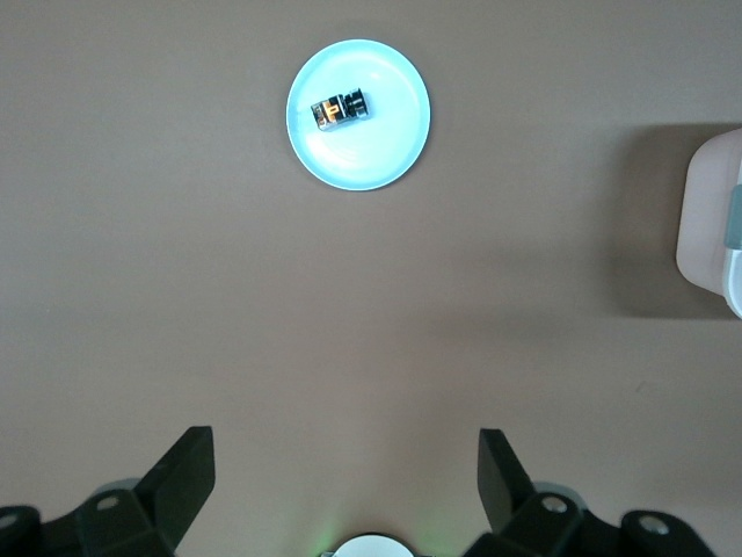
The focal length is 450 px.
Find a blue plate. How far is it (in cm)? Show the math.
Position in the image: (362, 156)
Edge pixels: (358, 40), (358, 189)
Span in the image = 189 - 40 = 149 px
Real span ≈ 18.5 cm
Depth = focal length * real span / span in the image = 450 * 18.5 / 149 = 55.9 cm
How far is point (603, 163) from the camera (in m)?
0.59
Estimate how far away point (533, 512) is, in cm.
10.3
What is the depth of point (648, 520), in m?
0.10
